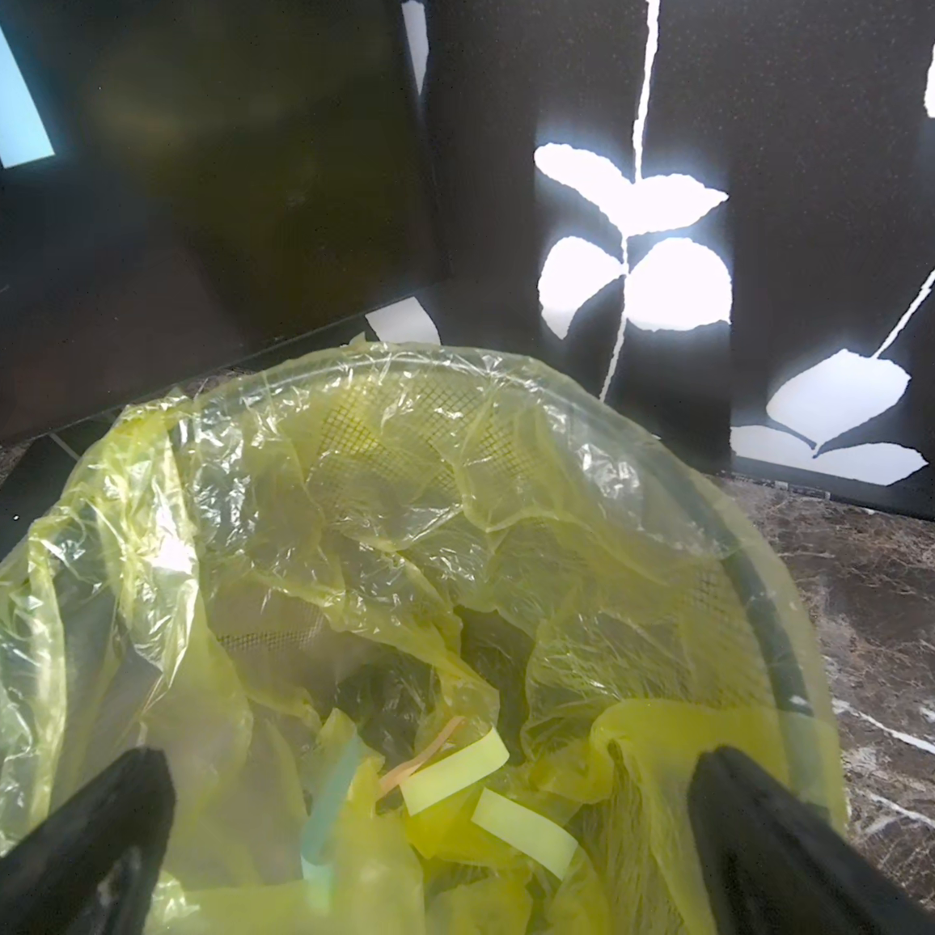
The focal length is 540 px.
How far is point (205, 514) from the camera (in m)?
0.207
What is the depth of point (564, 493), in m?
0.206
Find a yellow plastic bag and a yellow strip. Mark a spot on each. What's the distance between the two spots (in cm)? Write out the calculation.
Yellow plastic bag: pixel (363, 552), depth ≈ 28.9 cm
Yellow strip: pixel (525, 828), depth ≈ 30.3 cm
Gap in the image plane ≈ 17.0 cm
Depth gap = 30.3 - 28.9 = 1.4 cm
Distance = √(gap in the image plane² + depth gap²) = √(17.0² + 1.4²) = 17.1 cm
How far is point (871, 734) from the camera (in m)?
0.356
